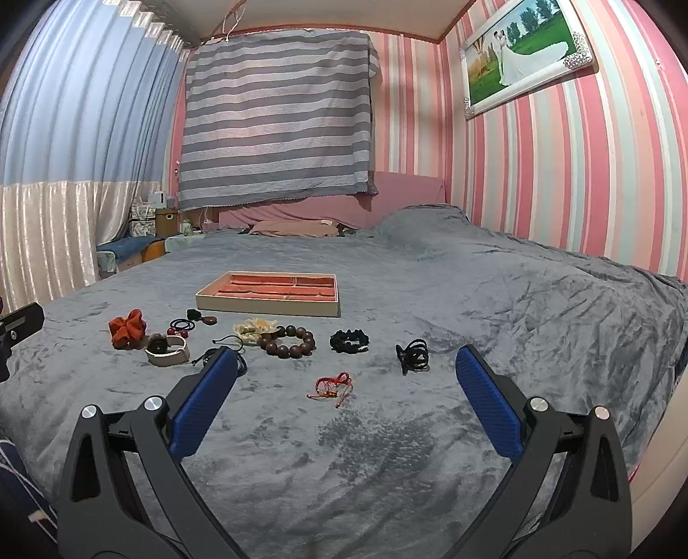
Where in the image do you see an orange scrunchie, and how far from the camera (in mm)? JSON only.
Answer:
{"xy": [127, 329], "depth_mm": 344}

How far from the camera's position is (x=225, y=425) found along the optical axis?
24.3 cm

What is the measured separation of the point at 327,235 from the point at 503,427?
6.169ft

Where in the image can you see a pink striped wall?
[580,171]

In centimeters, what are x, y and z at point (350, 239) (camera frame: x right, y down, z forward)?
(4.8, -23.2, 181.4)

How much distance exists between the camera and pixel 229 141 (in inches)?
77.13

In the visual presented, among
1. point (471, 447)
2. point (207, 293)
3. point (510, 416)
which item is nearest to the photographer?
point (510, 416)

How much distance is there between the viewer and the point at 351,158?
6.837ft

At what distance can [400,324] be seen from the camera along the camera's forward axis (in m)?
0.534

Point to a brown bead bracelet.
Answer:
(288, 341)

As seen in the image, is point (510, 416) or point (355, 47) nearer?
point (510, 416)

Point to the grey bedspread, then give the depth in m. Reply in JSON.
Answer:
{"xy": [387, 451], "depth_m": 0.229}

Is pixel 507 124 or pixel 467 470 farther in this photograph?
pixel 507 124

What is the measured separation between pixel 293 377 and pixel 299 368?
2.4 centimetres

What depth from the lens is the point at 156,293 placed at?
61.7cm

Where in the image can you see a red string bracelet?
[333,385]

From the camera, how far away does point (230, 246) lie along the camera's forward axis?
4.472 feet

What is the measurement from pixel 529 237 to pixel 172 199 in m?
2.887

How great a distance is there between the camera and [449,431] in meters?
0.246

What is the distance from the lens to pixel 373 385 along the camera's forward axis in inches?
13.70

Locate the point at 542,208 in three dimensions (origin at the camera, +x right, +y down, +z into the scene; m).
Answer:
(1.038, -0.338, 1.073)

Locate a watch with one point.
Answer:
(167, 349)

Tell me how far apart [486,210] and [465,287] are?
1.252 metres
